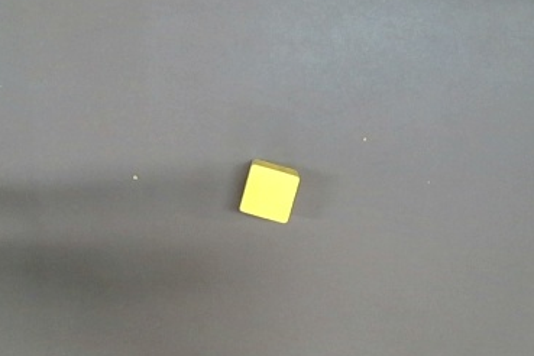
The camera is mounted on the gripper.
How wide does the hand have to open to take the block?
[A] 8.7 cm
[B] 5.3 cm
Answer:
B
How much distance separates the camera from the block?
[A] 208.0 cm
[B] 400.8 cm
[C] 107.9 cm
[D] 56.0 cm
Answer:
D
